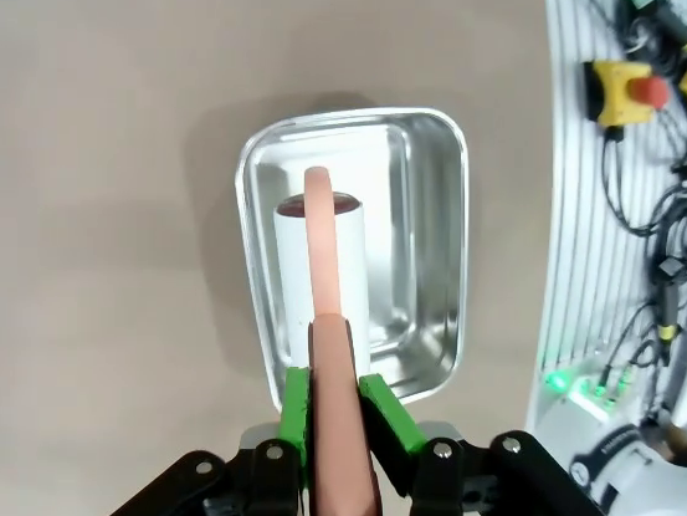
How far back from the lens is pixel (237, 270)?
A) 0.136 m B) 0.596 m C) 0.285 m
C) 0.285 m
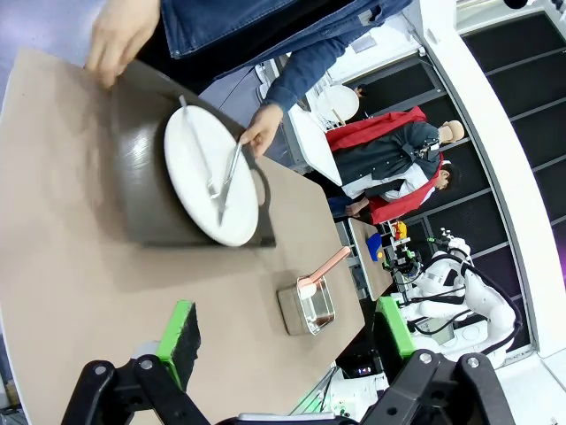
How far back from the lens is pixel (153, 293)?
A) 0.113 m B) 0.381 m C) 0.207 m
B) 0.381 m
